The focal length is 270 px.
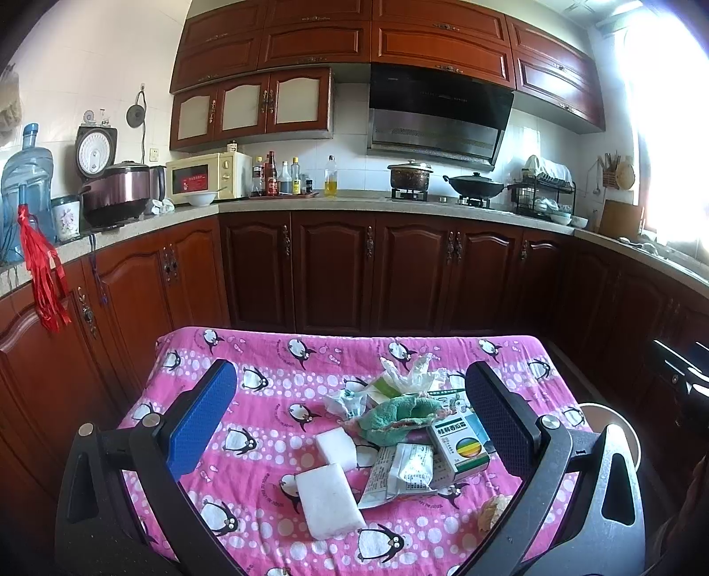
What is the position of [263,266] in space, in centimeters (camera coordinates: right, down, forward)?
(-44.9, -12.4, 135.1)

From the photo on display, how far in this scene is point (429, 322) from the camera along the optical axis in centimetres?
144.1

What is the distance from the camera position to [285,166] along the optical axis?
147.2cm

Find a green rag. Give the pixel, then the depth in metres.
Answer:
(397,419), 0.339 metres

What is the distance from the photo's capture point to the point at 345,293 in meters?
1.39

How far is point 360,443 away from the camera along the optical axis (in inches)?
13.88

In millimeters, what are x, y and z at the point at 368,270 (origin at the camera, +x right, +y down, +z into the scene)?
(89, -99, 1343)

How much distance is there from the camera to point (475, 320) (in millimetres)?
1429

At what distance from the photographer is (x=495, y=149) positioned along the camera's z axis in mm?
1481

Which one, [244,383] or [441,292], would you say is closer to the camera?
[244,383]

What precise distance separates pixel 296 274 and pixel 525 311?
1346 mm

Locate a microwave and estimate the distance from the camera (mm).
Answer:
(208, 177), 1336 mm

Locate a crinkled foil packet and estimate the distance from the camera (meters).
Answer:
(406, 470), 0.259 meters

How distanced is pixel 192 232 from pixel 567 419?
4.549ft

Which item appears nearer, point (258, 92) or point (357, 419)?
point (357, 419)

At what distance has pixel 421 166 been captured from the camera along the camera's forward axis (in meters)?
1.32

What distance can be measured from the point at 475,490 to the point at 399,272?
114.3cm

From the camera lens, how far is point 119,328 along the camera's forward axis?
0.63 meters

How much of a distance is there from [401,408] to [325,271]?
41.86 inches

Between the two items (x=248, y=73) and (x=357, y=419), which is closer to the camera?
(x=357, y=419)

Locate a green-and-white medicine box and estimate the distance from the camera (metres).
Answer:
(459,448), 0.284 metres
